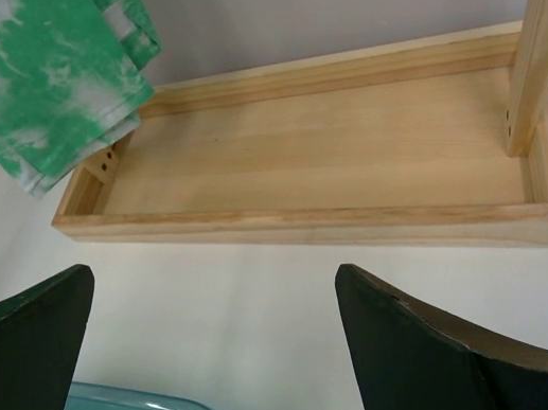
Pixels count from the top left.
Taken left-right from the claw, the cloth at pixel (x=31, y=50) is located 16.2 cm to the left.
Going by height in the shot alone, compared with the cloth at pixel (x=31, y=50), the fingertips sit lower.
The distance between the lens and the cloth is 35.7 cm.
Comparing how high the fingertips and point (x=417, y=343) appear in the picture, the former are higher.
